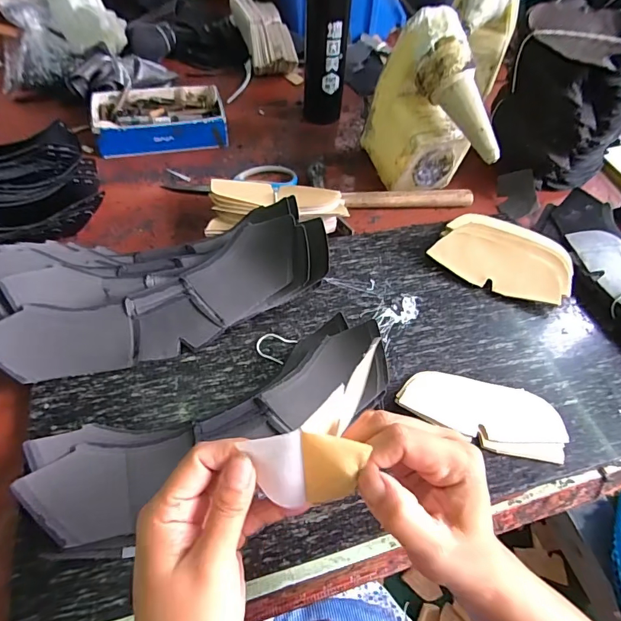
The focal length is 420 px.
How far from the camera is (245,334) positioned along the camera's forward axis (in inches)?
18.62

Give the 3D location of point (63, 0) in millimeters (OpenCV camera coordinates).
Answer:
(-411, -515, 738)

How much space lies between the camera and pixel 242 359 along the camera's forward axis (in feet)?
1.49

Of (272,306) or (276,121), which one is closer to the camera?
(272,306)

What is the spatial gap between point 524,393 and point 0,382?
54.4 centimetres

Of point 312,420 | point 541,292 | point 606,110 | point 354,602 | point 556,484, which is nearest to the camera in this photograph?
point 312,420

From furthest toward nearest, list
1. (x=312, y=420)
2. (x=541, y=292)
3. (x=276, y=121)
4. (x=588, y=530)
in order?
(x=588, y=530) > (x=276, y=121) > (x=541, y=292) > (x=312, y=420)

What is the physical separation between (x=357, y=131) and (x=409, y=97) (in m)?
0.15

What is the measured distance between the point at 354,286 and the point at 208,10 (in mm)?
645

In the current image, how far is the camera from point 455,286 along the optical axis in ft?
1.75

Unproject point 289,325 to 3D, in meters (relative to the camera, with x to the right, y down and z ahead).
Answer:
(-0.023, 0.018, 0.483)

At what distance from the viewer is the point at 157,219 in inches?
23.23

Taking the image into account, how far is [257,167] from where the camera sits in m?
0.65

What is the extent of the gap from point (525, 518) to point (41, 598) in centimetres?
43.1

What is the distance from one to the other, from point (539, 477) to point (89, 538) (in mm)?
396

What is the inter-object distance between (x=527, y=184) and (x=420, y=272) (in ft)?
0.80

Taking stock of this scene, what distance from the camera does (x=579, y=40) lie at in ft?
1.87

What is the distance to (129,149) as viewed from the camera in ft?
2.08

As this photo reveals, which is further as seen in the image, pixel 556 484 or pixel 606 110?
pixel 606 110

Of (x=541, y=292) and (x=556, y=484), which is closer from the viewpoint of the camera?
(x=556, y=484)

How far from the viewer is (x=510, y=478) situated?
0.40 metres

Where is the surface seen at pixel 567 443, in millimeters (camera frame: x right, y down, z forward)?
(261, 135, 415)

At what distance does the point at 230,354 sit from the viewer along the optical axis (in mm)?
458
